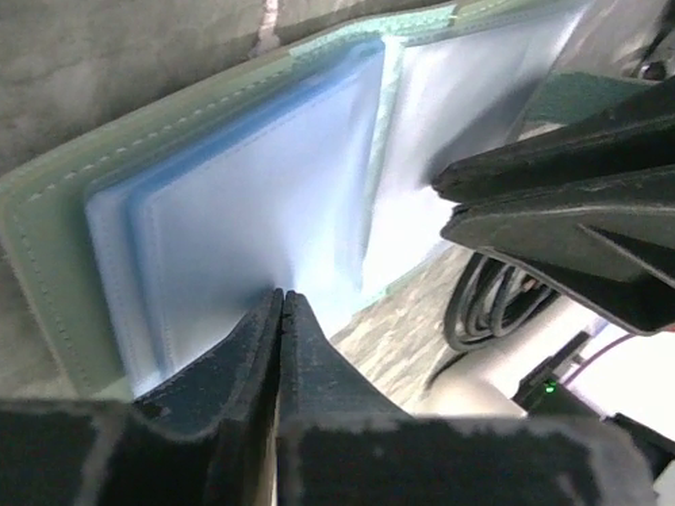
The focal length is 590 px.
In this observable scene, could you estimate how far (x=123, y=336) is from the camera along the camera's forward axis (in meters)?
0.113

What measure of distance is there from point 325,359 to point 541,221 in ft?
0.296

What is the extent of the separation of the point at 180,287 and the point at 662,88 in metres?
0.144

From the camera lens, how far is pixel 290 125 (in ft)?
0.365

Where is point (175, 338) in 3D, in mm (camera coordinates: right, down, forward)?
(-35, 18, 123)

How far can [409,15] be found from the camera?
4.94 inches

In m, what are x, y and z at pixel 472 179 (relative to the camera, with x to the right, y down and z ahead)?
(0.040, -0.022, 0.177)

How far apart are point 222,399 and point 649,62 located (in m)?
0.255

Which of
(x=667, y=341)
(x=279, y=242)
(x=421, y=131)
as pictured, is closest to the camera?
(x=279, y=242)

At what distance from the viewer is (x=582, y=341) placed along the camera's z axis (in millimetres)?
635

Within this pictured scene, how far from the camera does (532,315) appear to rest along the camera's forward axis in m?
0.370

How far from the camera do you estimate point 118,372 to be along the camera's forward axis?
126mm

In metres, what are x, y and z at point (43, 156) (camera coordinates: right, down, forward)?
(-0.045, -0.015, 0.087)

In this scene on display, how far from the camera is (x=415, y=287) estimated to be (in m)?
0.234

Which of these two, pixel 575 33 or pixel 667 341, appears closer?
pixel 575 33

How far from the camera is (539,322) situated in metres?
0.373

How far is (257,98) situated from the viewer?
0.108 m

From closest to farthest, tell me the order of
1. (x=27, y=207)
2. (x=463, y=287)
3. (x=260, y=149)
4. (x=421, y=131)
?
(x=27, y=207) → (x=260, y=149) → (x=421, y=131) → (x=463, y=287)

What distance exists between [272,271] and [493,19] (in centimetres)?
8.5

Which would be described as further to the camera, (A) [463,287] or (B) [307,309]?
(A) [463,287]

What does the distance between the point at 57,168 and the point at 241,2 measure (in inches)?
1.66

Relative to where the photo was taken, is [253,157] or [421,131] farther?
[421,131]
